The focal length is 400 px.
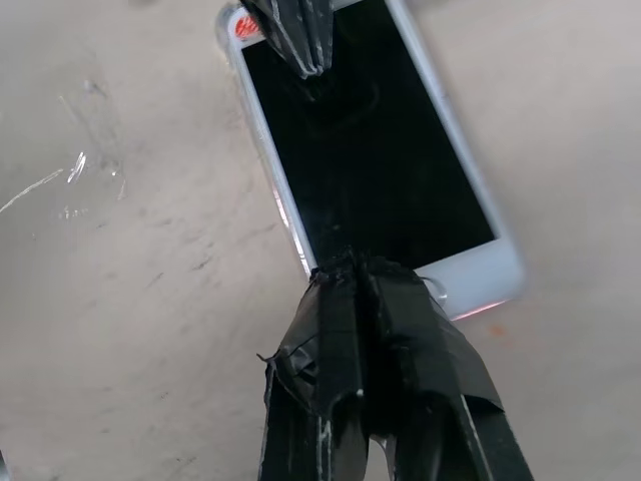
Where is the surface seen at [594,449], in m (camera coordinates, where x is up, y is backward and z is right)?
(-0.054, -0.101, 0.072)

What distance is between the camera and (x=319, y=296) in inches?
2.99

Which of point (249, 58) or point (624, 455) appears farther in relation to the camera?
point (249, 58)

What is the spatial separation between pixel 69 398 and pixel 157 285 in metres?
0.04

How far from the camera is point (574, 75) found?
0.387ft

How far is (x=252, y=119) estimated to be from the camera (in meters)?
0.13

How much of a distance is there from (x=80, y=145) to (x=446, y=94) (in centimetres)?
12.1

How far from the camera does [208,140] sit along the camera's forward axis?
127 mm

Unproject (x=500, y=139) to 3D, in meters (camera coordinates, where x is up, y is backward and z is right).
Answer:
(0.030, -0.116, 0.055)

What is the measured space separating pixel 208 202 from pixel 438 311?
8.1 cm

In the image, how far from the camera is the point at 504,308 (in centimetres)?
10.9

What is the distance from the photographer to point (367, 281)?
8.1 centimetres

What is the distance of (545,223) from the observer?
0.366ft

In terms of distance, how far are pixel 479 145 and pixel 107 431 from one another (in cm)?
14.0

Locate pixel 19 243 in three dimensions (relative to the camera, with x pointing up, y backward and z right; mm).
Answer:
(-1, -128, -98)

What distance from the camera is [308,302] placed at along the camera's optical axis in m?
0.08

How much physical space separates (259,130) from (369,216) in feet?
0.15

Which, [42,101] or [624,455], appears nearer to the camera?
[624,455]

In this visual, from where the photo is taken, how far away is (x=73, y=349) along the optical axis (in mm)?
121

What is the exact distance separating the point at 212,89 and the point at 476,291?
0.339 feet
